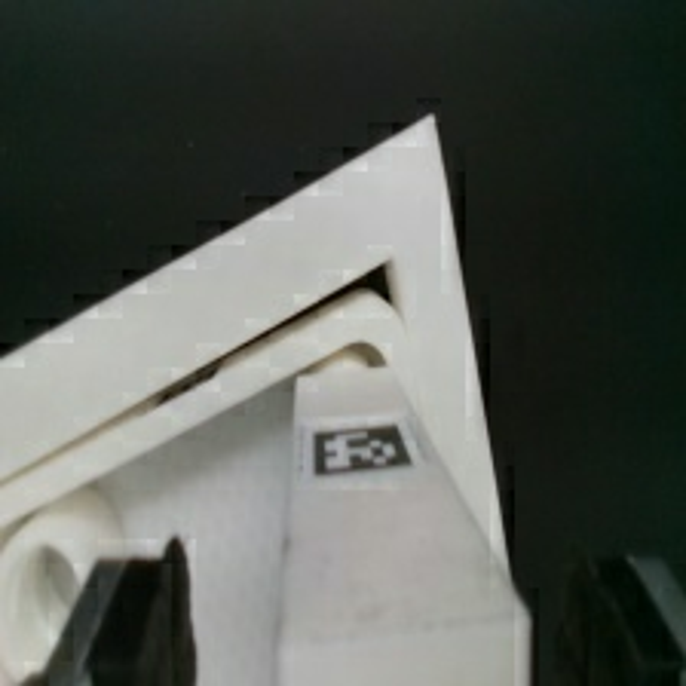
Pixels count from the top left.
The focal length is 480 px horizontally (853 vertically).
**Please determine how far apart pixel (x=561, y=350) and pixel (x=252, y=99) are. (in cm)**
13.1 cm

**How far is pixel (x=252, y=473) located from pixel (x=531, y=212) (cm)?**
12.1 cm

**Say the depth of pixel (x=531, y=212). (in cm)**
18.7 cm

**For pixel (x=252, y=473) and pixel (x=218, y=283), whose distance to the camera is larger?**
pixel (x=252, y=473)

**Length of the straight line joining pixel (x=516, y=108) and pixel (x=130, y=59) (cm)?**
14.2 cm

